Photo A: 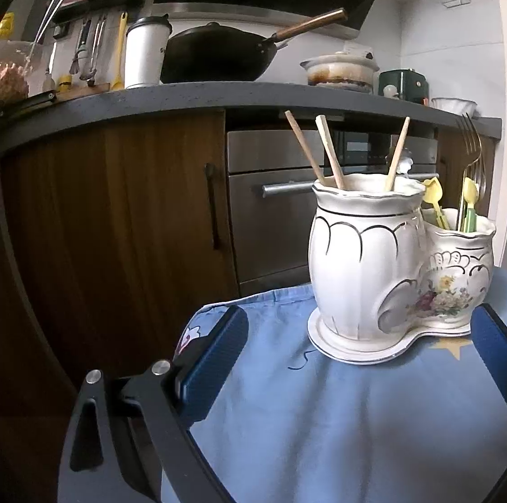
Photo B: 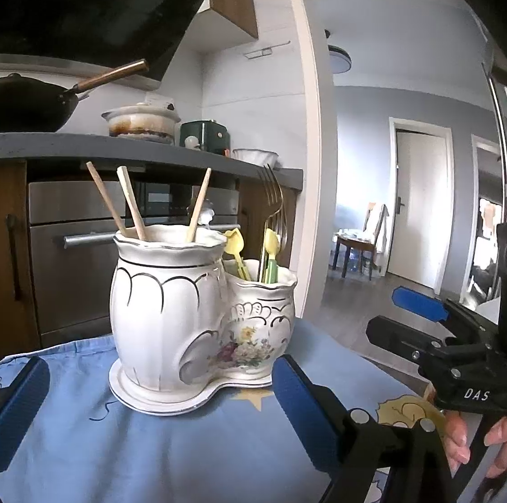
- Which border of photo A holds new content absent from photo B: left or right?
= left
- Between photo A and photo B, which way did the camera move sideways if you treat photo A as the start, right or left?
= right
